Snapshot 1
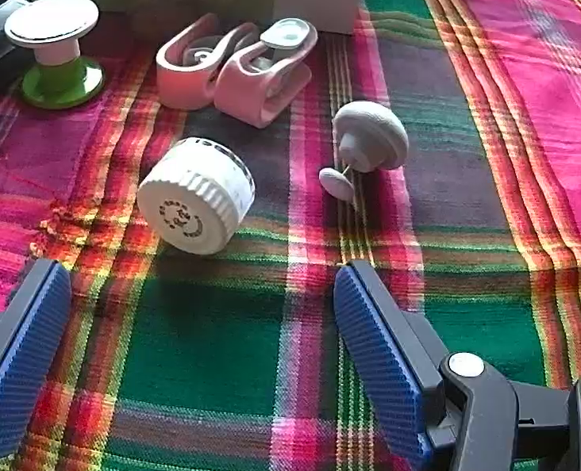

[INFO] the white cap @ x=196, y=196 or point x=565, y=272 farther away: point x=565, y=272
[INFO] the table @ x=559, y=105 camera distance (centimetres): 20.1
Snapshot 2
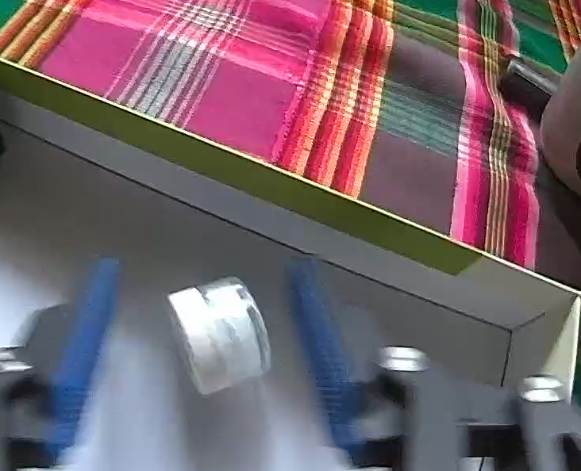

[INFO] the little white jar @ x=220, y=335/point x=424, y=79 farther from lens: point x=424, y=79
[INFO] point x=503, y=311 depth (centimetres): 14.3
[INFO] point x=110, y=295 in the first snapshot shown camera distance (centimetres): 12.1
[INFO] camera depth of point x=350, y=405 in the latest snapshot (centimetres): 7.9
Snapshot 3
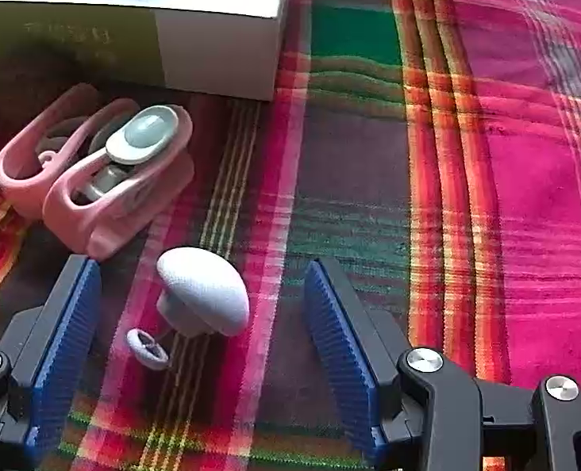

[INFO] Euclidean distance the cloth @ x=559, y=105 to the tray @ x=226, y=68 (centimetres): 13.8
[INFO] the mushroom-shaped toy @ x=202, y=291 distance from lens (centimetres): 10.7
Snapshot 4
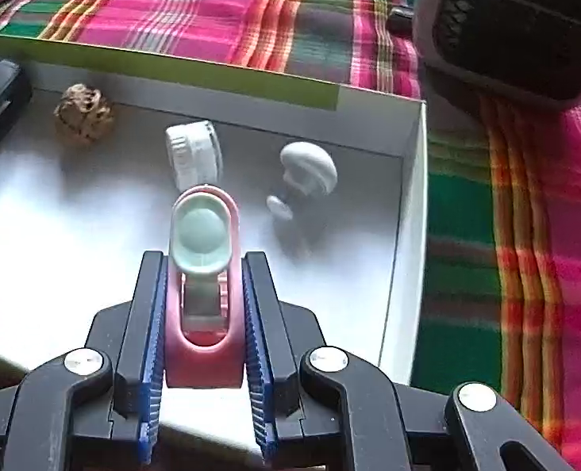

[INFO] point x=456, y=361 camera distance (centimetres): 17.2
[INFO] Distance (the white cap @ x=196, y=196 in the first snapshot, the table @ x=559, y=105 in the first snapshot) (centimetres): 18.1
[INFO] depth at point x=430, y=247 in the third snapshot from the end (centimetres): 12.7
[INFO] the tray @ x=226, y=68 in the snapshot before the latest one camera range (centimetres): 15.0
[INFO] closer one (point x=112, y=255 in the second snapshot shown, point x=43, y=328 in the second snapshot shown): point x=43, y=328 in the second snapshot shown
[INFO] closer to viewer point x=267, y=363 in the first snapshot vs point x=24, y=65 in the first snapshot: point x=267, y=363 in the first snapshot
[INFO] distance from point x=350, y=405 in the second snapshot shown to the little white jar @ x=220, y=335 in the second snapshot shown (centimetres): 4.1
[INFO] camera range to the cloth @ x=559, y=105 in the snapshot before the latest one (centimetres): 17.7
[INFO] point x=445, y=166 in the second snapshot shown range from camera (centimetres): 18.1
